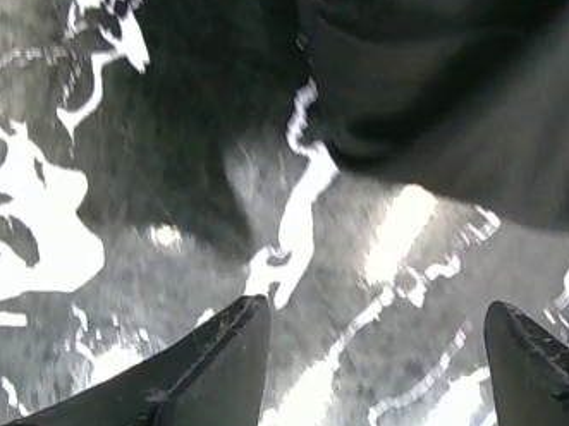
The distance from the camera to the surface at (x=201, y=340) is 5 in.
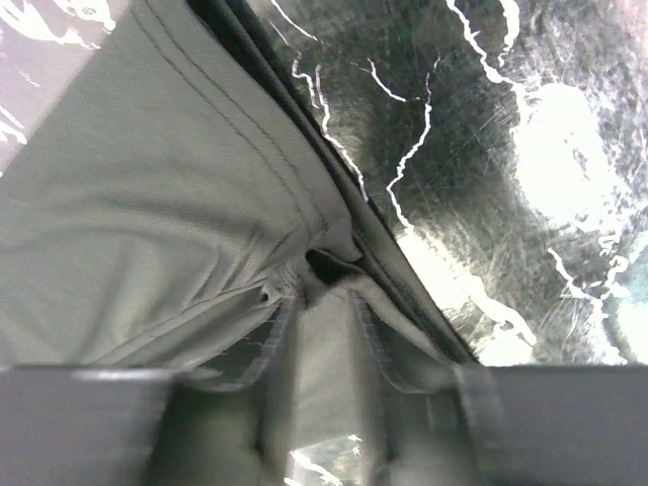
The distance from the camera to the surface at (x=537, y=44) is 4 in.
